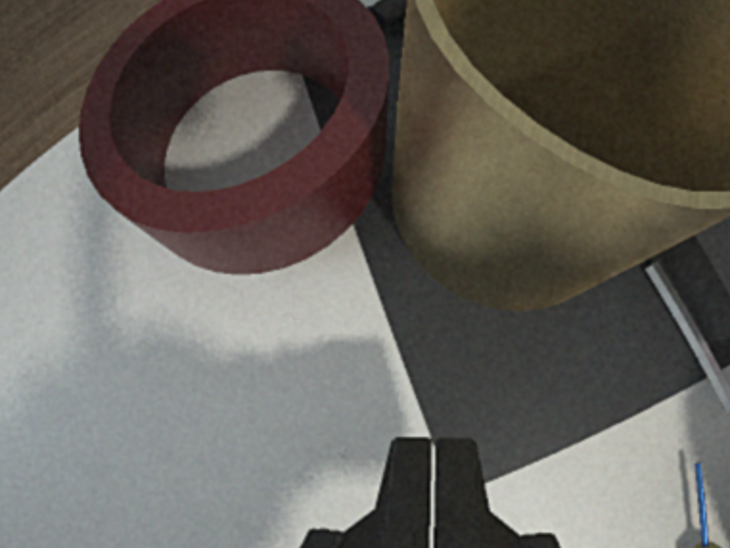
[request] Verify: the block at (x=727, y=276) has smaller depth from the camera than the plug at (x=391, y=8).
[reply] yes
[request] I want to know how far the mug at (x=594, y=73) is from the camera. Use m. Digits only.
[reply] 0.149
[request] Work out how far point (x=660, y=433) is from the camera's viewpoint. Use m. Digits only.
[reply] 0.155
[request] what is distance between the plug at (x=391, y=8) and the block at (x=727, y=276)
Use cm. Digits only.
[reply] 16.8
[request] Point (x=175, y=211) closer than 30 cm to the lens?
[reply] yes
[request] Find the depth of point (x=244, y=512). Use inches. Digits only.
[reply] 6.0
